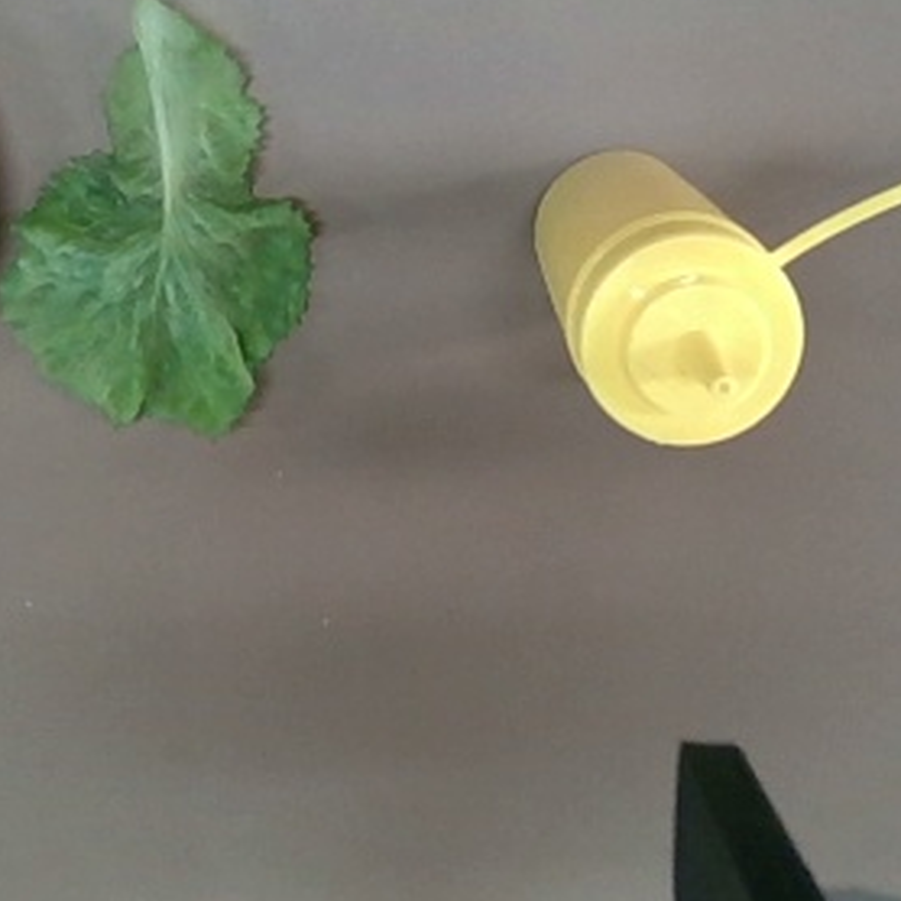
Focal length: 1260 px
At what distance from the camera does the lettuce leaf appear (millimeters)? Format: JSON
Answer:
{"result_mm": 491}
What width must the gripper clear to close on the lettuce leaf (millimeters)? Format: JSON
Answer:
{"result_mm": 111}
